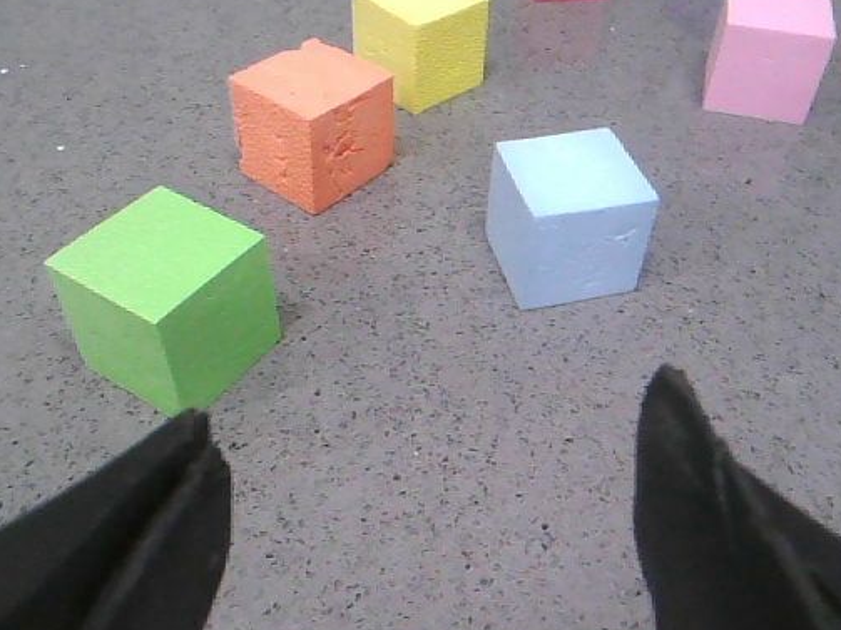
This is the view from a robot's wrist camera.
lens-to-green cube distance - 30.6 centimeters.
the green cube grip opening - 9.4 centimeters.
